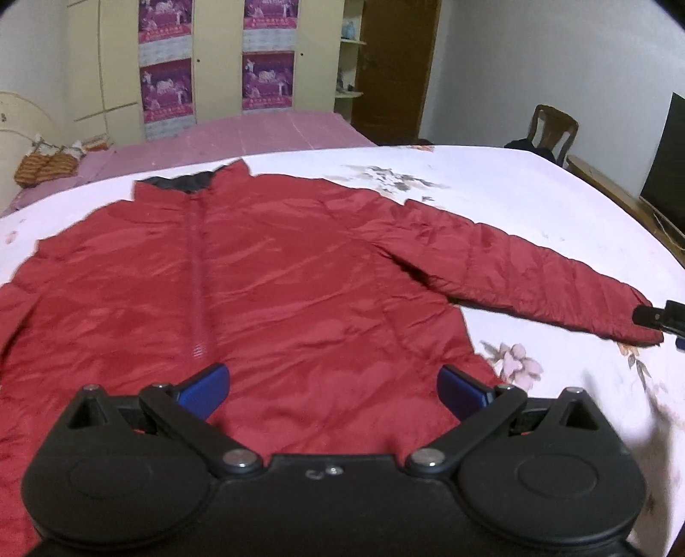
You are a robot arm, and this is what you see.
### Which is closest to the camera between the point at (235, 432) and the point at (271, 178)? Reply in plain English.
Should be the point at (235, 432).

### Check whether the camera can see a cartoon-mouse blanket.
no

### Does the wooden chair or the point at (105, 262) sit farther from the camera? Reply in plain English.
Farther: the wooden chair

### Looking at this photo, what's the depth of the red puffer jacket at pixel (278, 291)? A rough figure will do. Reply in plain English.
Roughly 268 millimeters.

### How far apart are the point at (512, 106) and the point at (479, 109) in real space, point to point? A rough figure will do. Reply in plain English.
411 millimeters or so.

